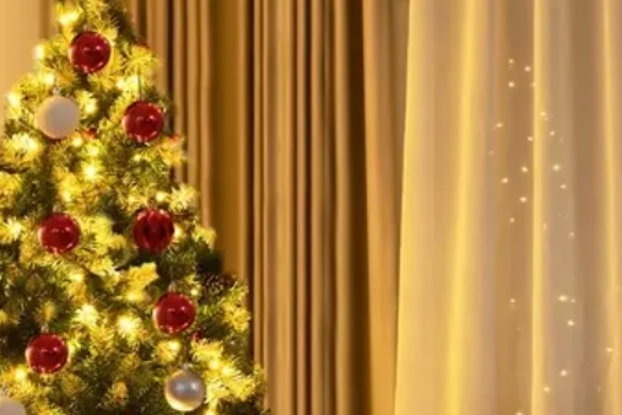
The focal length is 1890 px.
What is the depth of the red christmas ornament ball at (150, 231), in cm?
346.1
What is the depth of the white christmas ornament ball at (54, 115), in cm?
347.9
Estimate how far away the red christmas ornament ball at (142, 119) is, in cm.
356.1
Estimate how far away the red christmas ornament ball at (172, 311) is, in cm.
343.2
